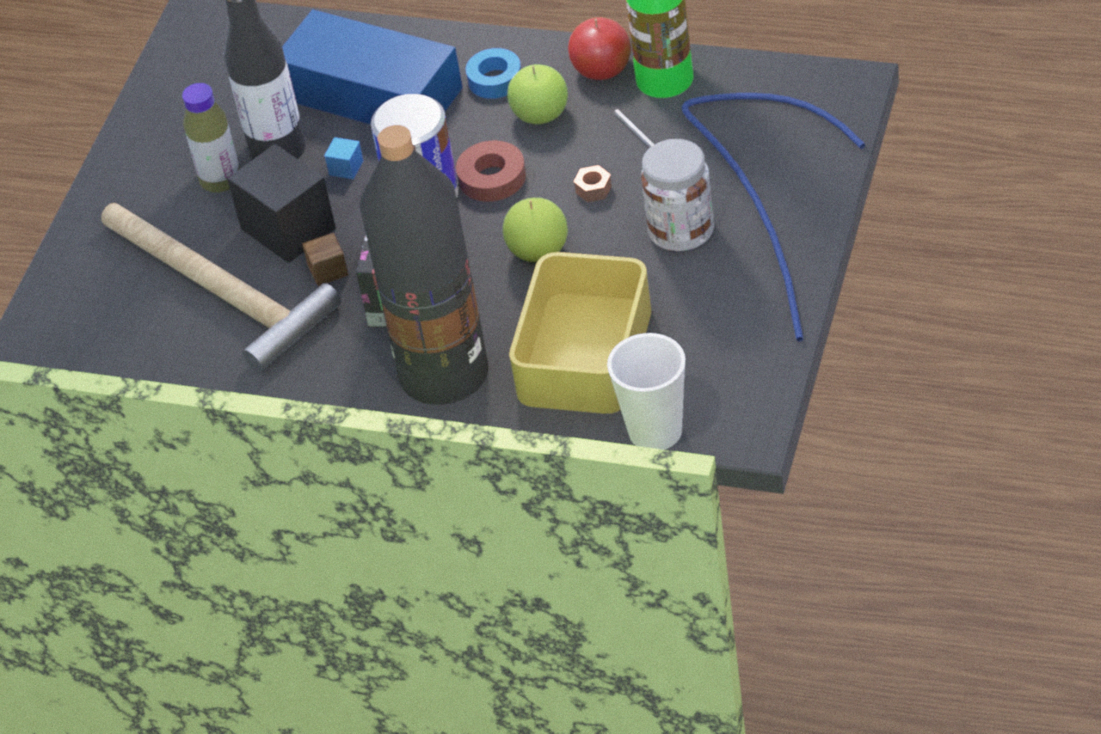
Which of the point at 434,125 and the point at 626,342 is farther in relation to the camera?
the point at 434,125

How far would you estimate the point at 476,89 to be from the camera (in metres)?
3.076

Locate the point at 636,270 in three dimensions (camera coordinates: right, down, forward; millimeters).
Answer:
(83, -93, 2818)

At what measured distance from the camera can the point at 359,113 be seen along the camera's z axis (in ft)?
10.051

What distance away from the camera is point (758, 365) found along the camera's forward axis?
277.9cm

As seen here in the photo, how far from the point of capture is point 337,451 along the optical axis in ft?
7.957

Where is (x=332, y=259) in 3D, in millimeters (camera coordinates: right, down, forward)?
(-216, -107, 2898)

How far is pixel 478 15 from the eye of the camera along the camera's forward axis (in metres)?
4.456

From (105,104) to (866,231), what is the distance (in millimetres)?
1186

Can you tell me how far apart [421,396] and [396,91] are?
0.385m

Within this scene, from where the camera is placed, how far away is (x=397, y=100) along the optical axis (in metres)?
2.925

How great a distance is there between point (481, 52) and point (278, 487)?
768 mm

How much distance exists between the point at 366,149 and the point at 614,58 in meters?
0.274

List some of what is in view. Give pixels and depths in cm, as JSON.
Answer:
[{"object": "nut", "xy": [590, 178], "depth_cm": 296.8}, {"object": "bottle", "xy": [422, 273], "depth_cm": 266.0}]

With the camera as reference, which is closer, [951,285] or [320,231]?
[320,231]

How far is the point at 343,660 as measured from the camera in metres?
2.659

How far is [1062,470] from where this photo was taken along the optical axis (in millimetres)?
3729

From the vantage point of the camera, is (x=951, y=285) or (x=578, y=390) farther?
(x=951, y=285)
